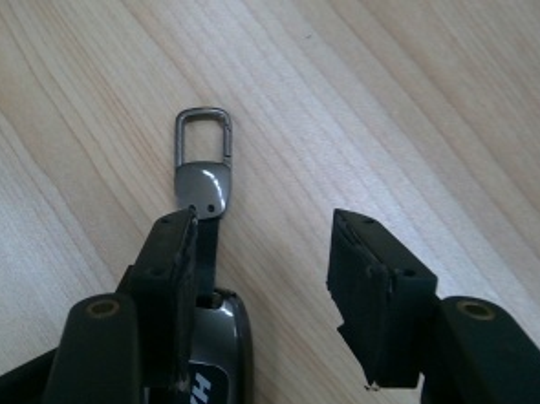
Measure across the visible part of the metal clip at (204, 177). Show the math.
Physical span: about 4.2 cm
Opposite edges: (204, 108), (204, 218)
Apparent span = 218 - 108 = 110 px
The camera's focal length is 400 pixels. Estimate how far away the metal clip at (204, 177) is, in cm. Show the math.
Depth = focal length * physical span / apparent span = 400 * 4.2 / 110 = 15.3 cm
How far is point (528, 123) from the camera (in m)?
0.15
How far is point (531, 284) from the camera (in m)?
0.14
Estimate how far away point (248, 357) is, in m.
0.13
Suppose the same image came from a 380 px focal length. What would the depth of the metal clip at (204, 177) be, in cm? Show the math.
Depth = focal length * physical span / apparent span = 380 * 4.2 / 110 = 14.5 cm
